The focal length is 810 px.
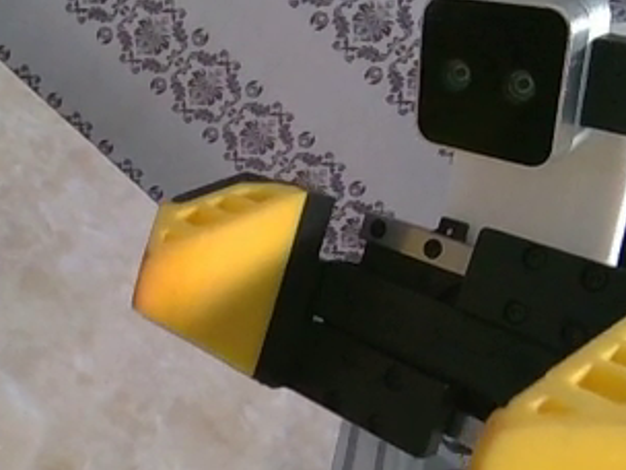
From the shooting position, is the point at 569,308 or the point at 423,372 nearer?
the point at 569,308

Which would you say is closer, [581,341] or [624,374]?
[624,374]

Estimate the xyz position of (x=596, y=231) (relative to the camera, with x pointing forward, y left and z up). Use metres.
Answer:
(0.218, -0.072, 0.000)

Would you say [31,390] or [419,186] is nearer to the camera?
[31,390]

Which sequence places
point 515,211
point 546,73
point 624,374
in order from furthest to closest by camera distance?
point 515,211 > point 546,73 > point 624,374

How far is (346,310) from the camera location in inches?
9.88

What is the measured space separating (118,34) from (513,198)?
50.7 cm

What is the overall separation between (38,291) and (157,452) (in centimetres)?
12.4

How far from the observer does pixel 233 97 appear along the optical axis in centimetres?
67.1

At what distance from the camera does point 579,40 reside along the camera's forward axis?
20.5cm

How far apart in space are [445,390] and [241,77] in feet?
1.565

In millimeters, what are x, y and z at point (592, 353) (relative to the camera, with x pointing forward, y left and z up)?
(163, -54, -23)

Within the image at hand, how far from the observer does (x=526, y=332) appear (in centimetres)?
21.7

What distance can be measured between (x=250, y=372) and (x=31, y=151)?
393 millimetres

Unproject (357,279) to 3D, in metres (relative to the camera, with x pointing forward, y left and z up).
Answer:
(0.250, -0.013, -0.014)

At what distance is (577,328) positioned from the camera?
21.0 centimetres

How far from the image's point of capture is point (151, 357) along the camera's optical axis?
529mm

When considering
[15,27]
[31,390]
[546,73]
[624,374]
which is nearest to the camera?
[624,374]

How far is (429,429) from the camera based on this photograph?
22.9 cm

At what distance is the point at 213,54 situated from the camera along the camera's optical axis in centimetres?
65.9

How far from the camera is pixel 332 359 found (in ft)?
0.820

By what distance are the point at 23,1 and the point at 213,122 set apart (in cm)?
18.7

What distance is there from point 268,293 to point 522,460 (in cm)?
10.9
